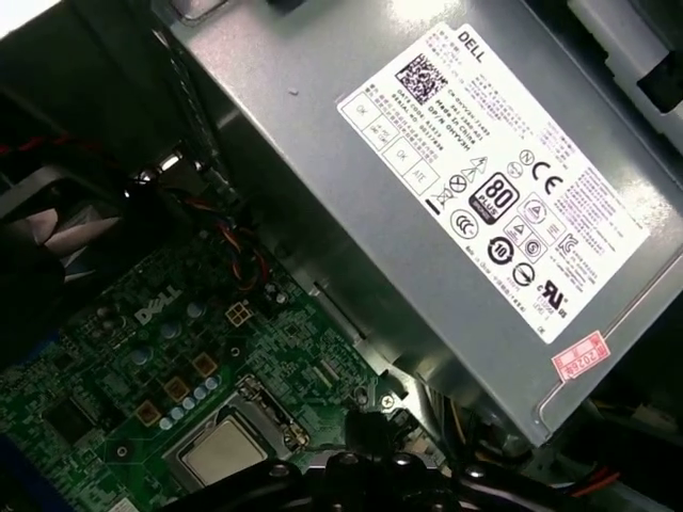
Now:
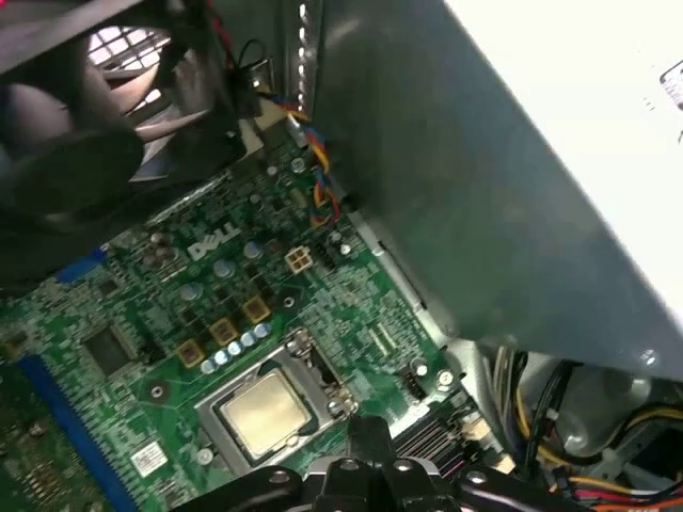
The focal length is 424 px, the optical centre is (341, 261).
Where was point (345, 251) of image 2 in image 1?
[280, 300]
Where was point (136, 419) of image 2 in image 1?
[105, 479]
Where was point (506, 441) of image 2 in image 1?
[447, 450]
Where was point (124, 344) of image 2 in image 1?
[85, 412]
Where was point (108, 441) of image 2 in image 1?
[81, 503]
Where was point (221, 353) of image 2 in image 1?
[177, 409]
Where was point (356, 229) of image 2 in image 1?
[291, 276]
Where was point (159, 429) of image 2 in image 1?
[128, 485]
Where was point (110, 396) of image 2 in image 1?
[78, 462]
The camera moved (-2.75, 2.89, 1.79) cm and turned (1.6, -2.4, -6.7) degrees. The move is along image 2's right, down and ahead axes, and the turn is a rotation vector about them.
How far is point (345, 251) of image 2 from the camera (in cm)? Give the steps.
Match in image 1: (280, 300)
Lens distortion: small
Without the rotation = (280, 300) rotated by (-1.6, 2.4, 6.7) degrees = (293, 305)
Shift in y = 305 - 251 = 54 px
Pixels from centre = 305 - 261 = 44 px
Depth = (focal length * move down - pixels from centre * move ahead) / shift = (424 * 2.89 - 44 * 1.79) / 54 = (1225.36 - 78.76) / 54 = 1146.6 / 54 = 21.2 cm
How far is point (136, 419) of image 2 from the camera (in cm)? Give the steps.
Match in image 1: (105, 479)
Lens distortion: small
Without the rotation = (105, 479) rotated by (-1.6, 2.4, 6.7) degrees = (101, 461)
Shift in y = 461 - 419 = 42 px
Pixels from centre = 461 - 261 = 200 px
Depth = (focal length * move down - pixels from centre * move ahead) / shift = (424 * 2.89 - 200 * 1.79) / 42 = (1225.36 - 358) / 42 = 867.36 / 42 = 20.7 cm
